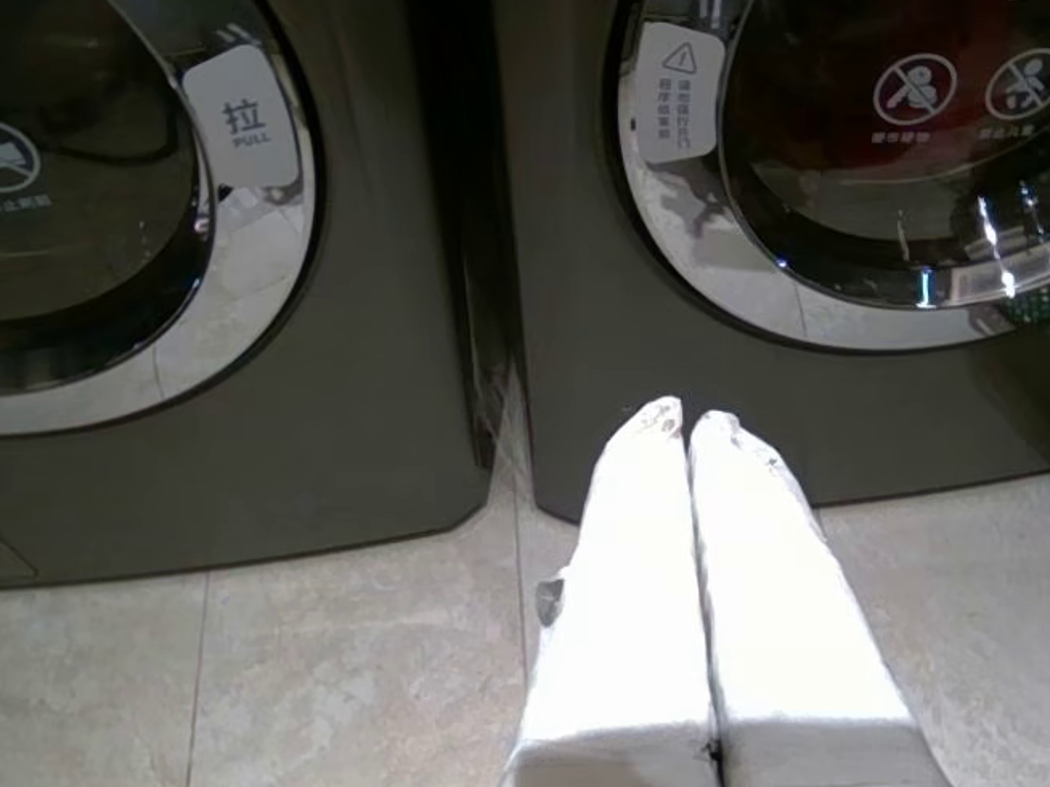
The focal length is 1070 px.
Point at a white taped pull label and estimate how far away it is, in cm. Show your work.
Location: (678, 65)
Endpoints: (669, 161), (681, 28)
Apparent size = sqrt((681 - 669)^2 + (161 - 28)^2) = 134 px
Actual size: about 8.7 cm
Distance from the camera = focal length * actual size / apparent size = 1070 * 8.7 / 134 = 69.5 cm
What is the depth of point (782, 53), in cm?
65.1
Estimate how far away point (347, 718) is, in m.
1.056
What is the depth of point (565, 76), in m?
0.652
